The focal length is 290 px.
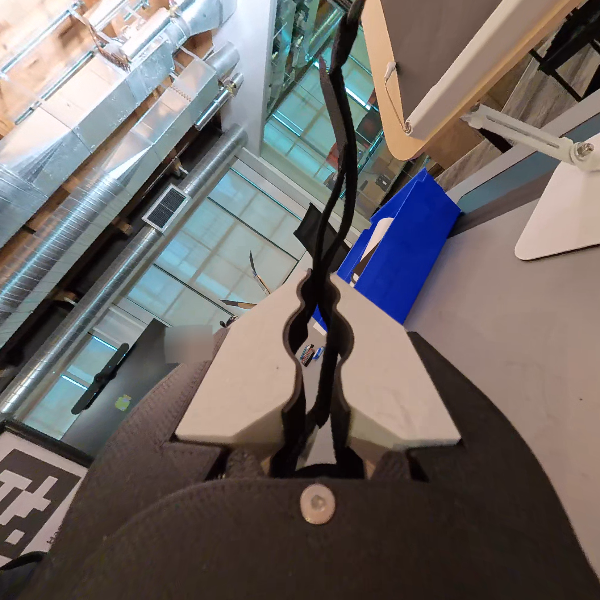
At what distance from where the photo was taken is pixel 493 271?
0.33 meters

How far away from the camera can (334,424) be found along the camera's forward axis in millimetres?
77

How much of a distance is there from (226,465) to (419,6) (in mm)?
375

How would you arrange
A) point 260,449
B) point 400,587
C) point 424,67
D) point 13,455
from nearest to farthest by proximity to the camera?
point 400,587 → point 260,449 → point 424,67 → point 13,455

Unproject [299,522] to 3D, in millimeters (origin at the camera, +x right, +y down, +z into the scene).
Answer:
(0, 36, 47)

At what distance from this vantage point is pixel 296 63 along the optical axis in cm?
493.4

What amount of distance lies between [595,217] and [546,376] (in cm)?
15.4

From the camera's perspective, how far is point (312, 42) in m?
4.99

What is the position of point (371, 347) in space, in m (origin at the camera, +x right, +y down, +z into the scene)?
(0.022, 0.015, 0.087)

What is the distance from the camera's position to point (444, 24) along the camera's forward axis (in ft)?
0.76

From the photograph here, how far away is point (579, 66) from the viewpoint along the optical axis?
1.97m

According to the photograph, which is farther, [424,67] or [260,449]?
[424,67]

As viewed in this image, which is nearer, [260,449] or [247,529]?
[247,529]

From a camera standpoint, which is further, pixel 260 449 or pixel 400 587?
pixel 260 449

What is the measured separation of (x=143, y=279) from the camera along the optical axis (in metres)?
5.18

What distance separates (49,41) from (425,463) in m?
3.82

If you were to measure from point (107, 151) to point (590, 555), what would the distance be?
13.601ft

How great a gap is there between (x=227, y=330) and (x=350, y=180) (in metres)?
0.08

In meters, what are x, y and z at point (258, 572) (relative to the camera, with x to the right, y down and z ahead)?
(-0.006, 0.039, 0.042)

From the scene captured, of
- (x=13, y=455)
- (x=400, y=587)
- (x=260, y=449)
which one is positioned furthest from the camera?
(x=13, y=455)

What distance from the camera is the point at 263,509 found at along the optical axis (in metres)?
0.05

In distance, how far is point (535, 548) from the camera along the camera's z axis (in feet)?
0.15

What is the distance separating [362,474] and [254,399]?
257 millimetres
